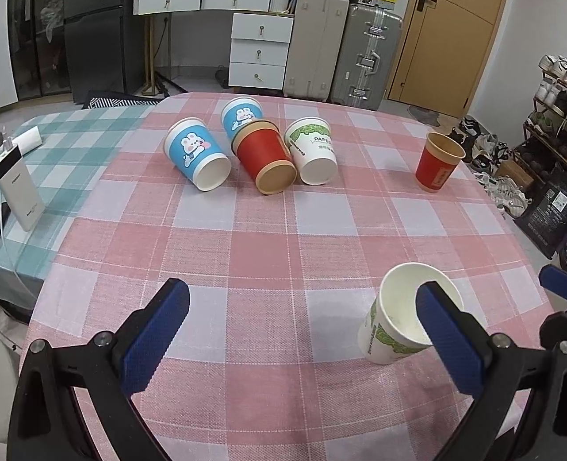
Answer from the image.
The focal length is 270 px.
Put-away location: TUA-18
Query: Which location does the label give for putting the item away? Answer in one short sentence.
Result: The label says the item goes to TUA-18.
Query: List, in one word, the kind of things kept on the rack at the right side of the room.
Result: Shoes
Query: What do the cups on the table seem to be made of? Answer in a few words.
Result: Paper or thin card
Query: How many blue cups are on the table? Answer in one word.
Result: Two
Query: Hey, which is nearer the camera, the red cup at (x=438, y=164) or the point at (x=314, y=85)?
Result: the red cup at (x=438, y=164)
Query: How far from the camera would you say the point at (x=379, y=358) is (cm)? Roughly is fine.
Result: about 21 centimetres
